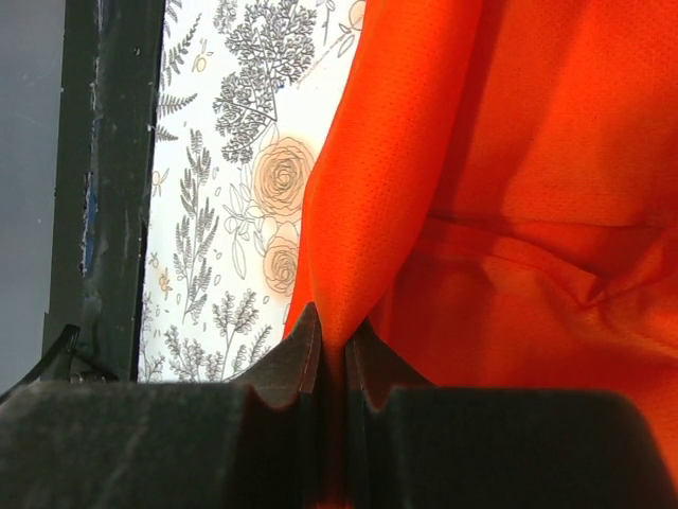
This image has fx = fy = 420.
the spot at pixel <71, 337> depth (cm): 29.6
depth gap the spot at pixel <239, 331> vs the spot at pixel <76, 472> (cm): 18.8
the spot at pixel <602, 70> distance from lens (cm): 12.1
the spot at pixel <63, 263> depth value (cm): 32.7
